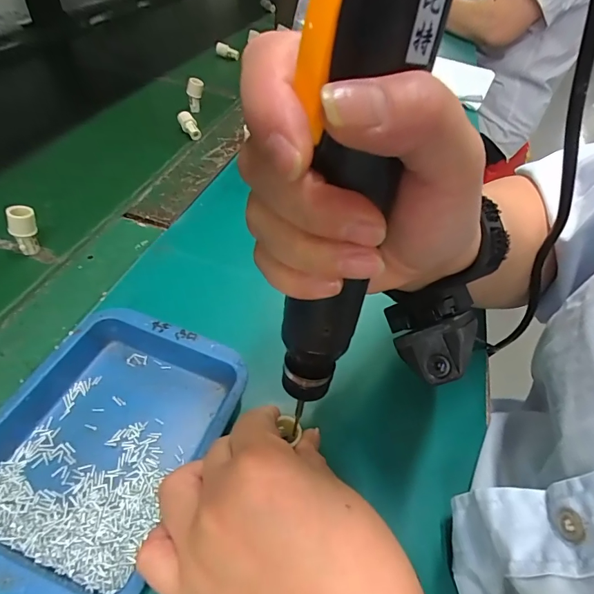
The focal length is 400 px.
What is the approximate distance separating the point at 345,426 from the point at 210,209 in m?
0.249

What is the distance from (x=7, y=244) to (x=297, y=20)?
49.7 cm

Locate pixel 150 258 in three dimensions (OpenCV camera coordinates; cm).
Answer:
(-12.7, -3.3, 35.2)

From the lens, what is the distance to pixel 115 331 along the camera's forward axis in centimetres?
28.7

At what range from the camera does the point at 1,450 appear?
9.07 inches

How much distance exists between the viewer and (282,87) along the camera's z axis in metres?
0.110

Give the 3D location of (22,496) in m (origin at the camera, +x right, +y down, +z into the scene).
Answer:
(-0.149, 0.108, 0.219)

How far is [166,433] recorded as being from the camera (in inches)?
10.03

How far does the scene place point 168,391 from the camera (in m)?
0.276

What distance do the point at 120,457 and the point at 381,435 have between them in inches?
6.59

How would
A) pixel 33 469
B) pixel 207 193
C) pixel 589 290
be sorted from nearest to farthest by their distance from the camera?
pixel 589 290 < pixel 33 469 < pixel 207 193

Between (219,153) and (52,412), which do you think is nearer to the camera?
(52,412)

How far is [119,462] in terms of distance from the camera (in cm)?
23.8

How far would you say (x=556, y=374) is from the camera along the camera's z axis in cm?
20.0

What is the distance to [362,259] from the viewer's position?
0.135 m

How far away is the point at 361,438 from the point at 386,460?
0.021m

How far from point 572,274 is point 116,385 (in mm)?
312

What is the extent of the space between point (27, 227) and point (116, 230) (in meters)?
0.069

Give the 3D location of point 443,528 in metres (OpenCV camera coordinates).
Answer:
(0.090, 0.142, 0.248)

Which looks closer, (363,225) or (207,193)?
(363,225)

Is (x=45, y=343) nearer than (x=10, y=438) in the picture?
No

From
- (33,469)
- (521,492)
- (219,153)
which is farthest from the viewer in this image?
(219,153)

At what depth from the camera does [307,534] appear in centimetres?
14.9
